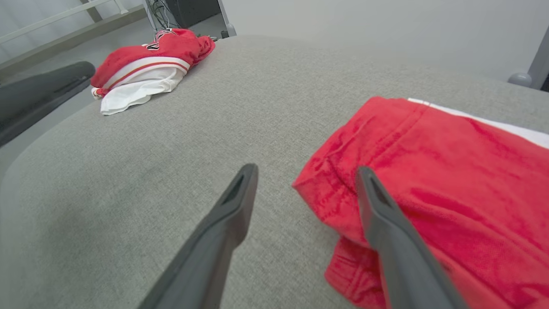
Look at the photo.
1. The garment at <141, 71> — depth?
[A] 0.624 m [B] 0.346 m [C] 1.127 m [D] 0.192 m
B
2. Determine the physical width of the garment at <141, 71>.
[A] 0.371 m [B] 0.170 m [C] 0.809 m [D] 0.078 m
D
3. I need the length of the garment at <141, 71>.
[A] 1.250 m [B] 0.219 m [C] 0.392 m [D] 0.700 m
B
